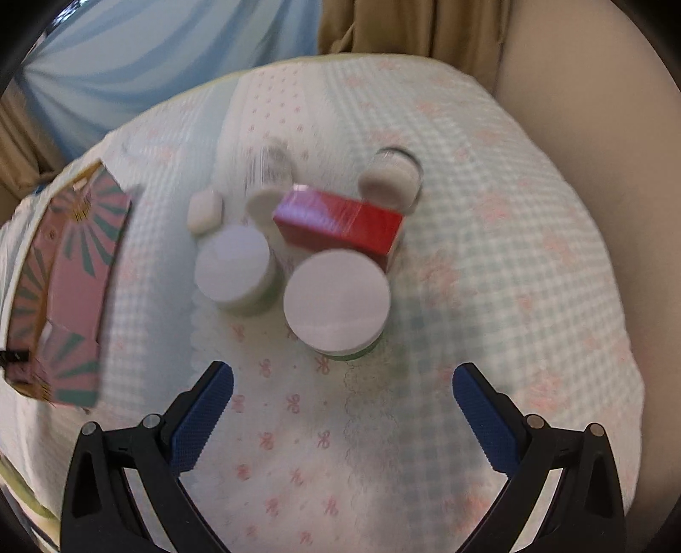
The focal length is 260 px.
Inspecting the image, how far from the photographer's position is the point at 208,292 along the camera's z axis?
18.5 cm

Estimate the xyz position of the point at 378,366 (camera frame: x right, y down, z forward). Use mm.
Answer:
(30, 61, 197)

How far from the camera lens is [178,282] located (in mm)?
239

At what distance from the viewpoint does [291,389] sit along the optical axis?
19.5 centimetres

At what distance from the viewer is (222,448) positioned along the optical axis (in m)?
0.18

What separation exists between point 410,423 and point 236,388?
0.14 metres

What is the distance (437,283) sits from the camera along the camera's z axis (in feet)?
0.71

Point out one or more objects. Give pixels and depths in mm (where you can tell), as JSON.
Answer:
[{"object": "red carton", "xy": [341, 226], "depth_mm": 199}, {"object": "beige wall", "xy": [596, 106]}, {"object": "small white block", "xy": [205, 211], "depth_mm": 250}, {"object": "white tube", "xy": [268, 179], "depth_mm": 220}, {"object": "clear-walled jar", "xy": [390, 179]}]

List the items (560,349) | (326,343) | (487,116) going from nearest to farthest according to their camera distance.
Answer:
(326,343) → (560,349) → (487,116)

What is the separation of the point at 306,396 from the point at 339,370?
0.109ft

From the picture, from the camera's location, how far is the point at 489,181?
0.26m

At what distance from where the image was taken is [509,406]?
0.07m

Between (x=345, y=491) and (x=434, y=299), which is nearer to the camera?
(x=345, y=491)

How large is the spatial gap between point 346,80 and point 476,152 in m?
0.27

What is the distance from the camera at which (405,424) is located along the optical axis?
17.7 cm

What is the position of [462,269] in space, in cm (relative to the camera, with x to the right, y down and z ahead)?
(11.1, -1.7, 22.0)

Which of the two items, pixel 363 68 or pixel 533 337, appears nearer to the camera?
pixel 533 337

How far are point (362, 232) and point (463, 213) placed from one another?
12.6cm
